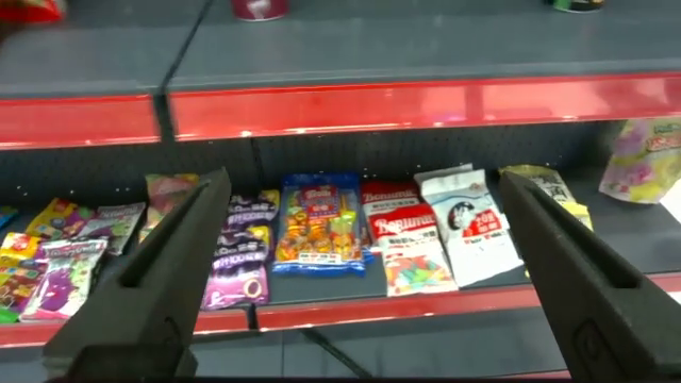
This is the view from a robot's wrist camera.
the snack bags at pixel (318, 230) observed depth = 66.3 centimetres
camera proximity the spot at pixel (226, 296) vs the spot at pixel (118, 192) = the spot at pixel (226, 296)
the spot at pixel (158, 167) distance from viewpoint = 73.2 centimetres
